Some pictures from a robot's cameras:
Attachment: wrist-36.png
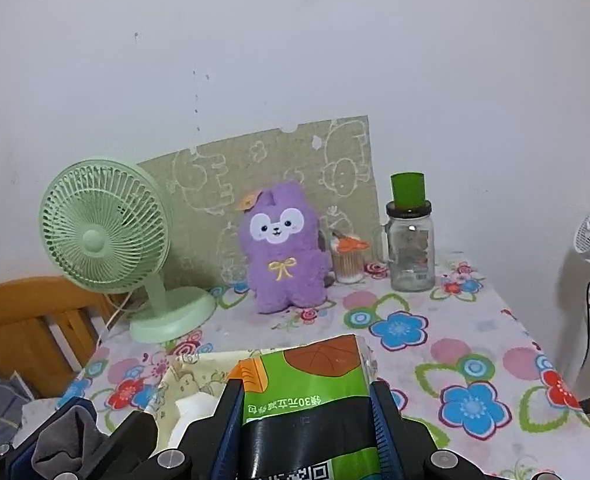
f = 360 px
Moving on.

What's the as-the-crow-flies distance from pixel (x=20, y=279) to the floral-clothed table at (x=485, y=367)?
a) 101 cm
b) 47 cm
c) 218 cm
a) 101 cm
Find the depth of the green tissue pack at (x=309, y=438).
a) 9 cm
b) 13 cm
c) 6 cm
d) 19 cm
a) 9 cm
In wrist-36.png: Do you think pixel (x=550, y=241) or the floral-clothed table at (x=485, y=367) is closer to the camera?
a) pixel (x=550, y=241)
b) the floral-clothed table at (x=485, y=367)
b) the floral-clothed table at (x=485, y=367)
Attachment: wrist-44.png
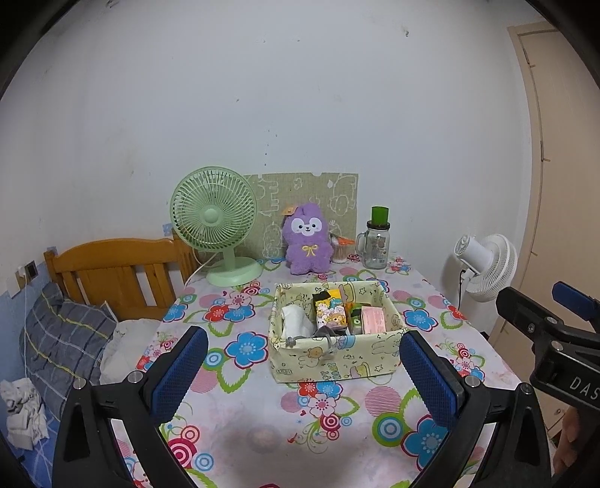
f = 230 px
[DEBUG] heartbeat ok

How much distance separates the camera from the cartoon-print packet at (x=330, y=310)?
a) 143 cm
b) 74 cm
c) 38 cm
c) 38 cm
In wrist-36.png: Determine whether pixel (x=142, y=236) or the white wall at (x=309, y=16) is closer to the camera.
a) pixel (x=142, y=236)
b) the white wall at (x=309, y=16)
a) pixel (x=142, y=236)
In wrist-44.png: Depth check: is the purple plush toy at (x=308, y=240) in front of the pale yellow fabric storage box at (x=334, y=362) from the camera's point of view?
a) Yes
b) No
b) No
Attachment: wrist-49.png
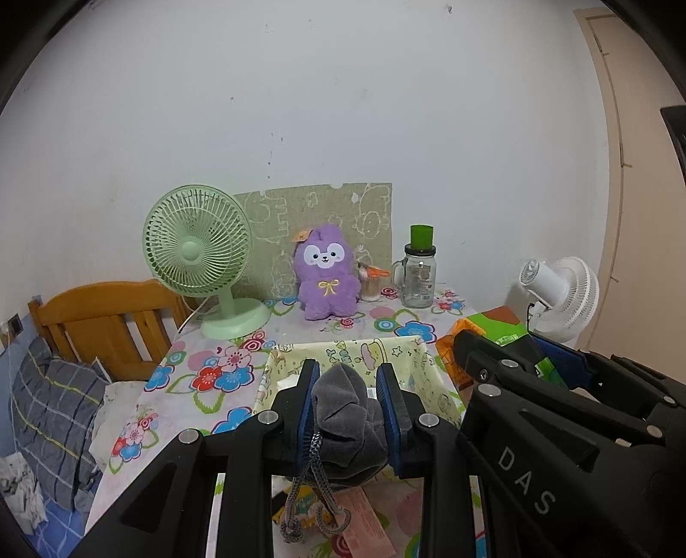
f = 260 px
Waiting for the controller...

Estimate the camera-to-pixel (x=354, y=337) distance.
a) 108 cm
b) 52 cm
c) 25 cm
b) 52 cm
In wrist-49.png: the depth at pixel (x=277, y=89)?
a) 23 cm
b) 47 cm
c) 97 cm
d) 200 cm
b) 47 cm
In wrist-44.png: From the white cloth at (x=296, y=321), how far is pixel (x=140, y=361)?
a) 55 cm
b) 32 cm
b) 32 cm
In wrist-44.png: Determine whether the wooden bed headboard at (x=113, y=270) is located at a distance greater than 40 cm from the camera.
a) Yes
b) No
a) Yes
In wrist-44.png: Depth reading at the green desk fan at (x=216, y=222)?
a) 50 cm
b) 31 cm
a) 50 cm
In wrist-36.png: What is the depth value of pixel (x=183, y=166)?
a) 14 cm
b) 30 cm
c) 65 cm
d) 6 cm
c) 65 cm
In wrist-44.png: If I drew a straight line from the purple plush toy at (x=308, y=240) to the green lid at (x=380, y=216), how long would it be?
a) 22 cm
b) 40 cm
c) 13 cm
a) 22 cm
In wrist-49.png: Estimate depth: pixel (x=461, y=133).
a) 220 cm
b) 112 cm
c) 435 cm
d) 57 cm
d) 57 cm
